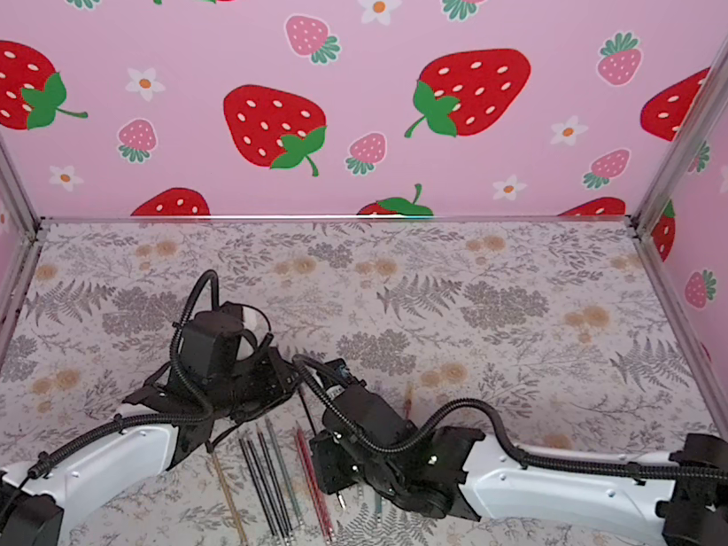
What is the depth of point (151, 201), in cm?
124.9
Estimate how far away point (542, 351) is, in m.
1.05
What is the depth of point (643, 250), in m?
1.24
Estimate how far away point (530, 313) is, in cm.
110.8
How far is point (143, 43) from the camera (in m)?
1.00
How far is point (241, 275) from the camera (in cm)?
115.6
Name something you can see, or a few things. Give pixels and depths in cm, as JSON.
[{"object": "red pencil", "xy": [307, 462], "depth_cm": 92.9}]
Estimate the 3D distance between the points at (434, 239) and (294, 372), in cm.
47.3
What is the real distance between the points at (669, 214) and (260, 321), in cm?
79.2
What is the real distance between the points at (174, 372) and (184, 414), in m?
0.07
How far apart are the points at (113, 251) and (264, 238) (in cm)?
27.9
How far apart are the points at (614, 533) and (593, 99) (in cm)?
79.9
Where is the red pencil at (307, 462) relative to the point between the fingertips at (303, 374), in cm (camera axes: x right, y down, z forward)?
0.6, 13.3, 4.7
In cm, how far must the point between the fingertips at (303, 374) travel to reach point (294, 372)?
1.3
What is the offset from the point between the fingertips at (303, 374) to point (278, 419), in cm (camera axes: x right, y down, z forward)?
-3.8, 8.2, 9.7
